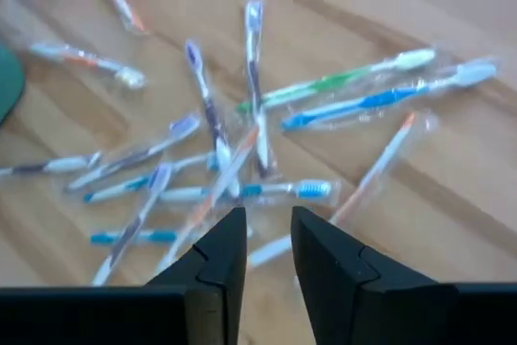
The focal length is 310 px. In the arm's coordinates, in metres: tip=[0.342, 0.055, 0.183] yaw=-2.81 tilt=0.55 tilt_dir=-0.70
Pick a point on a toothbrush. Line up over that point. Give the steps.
Toothbrush: at (473, 72)
Going straight down, the gripper lands at: (318, 210)
Gap right in the picture ≈ 0.131 m
Gap up in the picture ≈ 0.117 m
Picture right, in the arm's axes = (cos(yaw), sin(yaw)) = (cos(-2.81), sin(-2.81)) = (-0.946, -0.326)
Picture up, in the arm's axes = (-sin(yaw), cos(yaw)) = (0.326, -0.946)
Move = gap right × picture right + gap up × picture up = 0.131 × (-0.946, -0.326) + 0.117 × (0.326, -0.946) = (-0.086, -0.153) m
Goal = tip + move = (0.342, 0.055) + (-0.086, -0.153) = (0.256, -0.098) m
Distance to move = √((-0.086)² + (-0.153)²) = 0.176 m
Lined up to begin with (within 0.02 m)? 0.176 ≥ 0.02, so no
